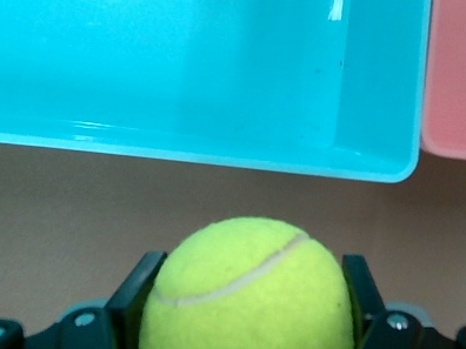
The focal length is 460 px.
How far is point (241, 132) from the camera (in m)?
0.30
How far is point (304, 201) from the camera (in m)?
0.31
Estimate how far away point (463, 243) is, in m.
0.34
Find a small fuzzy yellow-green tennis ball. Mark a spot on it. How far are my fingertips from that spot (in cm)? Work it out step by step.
Where the fingertips would meet: at (257, 275), depth ≈ 16.4 cm
Small fuzzy yellow-green tennis ball: at (246, 313), depth ≈ 11.5 cm
Forward = object depth - fingertip depth = 11.5 - 16.4 = -4.9 cm
Right of the fingertips ≈ 0.0 cm
Down from the fingertips ≈ -0.8 cm
Distance = sqrt(forward^2 + right^2 + down^2) = sqrt((-4.9)^2 + 0.0^2 + (-0.8)^2) = 5.0 cm
